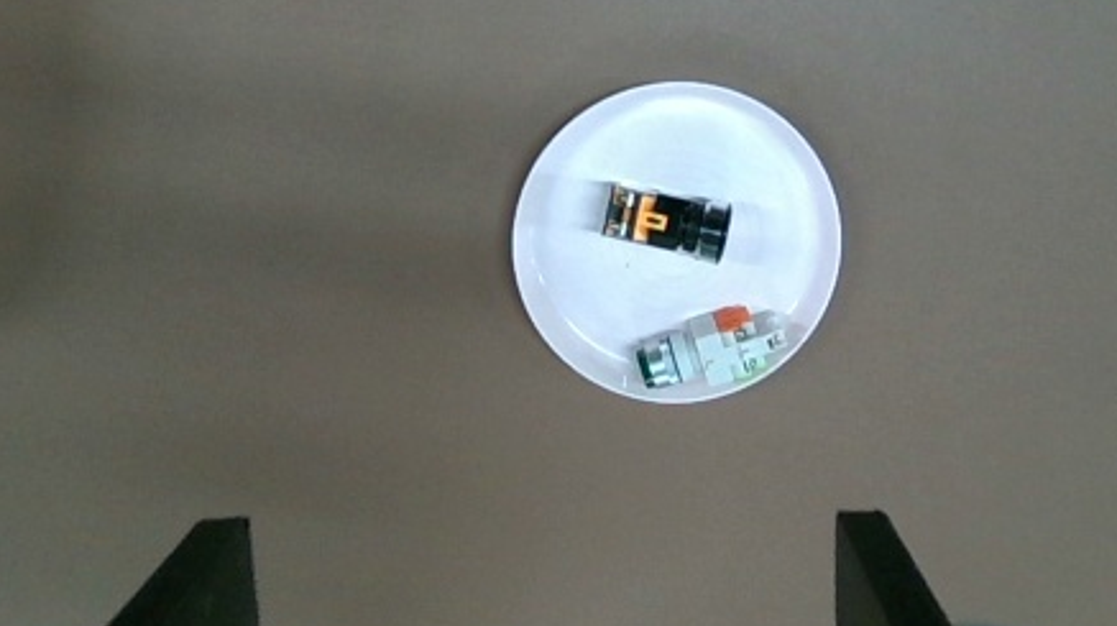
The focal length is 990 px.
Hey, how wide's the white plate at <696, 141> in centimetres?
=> 18.4 cm.
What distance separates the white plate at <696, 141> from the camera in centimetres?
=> 55.9 cm.
